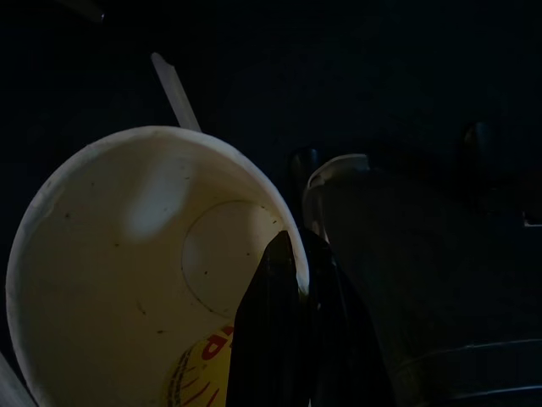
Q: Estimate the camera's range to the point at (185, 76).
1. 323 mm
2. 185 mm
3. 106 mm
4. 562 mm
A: 4
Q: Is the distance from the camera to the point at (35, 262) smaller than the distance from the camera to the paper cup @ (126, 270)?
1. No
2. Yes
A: 2
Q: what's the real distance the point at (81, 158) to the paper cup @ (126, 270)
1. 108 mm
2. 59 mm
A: 2
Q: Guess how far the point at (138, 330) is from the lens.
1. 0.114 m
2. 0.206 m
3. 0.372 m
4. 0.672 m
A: 1
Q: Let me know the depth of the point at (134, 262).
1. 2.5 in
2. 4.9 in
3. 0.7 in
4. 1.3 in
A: 2
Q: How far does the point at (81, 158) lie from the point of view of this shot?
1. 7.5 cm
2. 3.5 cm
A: 1
